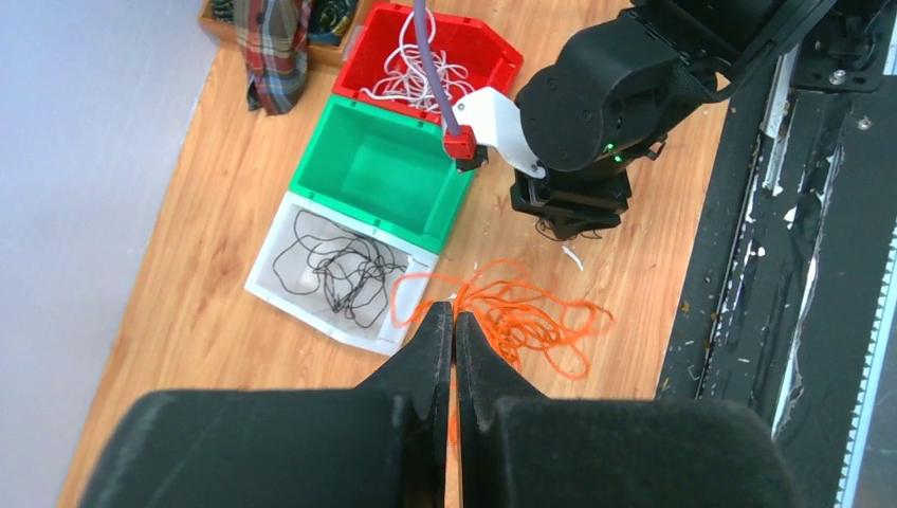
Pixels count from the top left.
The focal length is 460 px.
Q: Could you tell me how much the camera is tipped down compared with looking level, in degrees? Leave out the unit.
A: 69
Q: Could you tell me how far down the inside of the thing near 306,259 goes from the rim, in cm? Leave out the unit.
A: 8
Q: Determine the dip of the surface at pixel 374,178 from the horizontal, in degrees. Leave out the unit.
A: 1
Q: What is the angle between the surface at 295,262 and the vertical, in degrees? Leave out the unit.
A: 30
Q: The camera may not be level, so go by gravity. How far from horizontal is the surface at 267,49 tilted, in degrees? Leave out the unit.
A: 38
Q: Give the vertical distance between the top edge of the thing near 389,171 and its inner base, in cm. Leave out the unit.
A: 8
